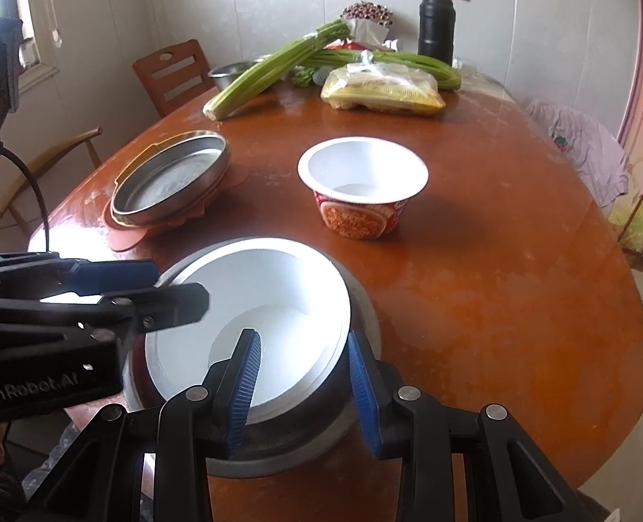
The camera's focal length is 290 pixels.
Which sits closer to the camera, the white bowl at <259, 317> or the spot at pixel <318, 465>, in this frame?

The spot at pixel <318, 465>.

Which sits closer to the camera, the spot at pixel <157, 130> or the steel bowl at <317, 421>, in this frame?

The steel bowl at <317, 421>.

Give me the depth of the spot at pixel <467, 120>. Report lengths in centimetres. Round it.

45 cm.

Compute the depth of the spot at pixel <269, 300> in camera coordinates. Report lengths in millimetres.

180 mm.

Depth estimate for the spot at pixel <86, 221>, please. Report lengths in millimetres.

294 mm.

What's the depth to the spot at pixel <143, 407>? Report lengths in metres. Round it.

0.11 m.

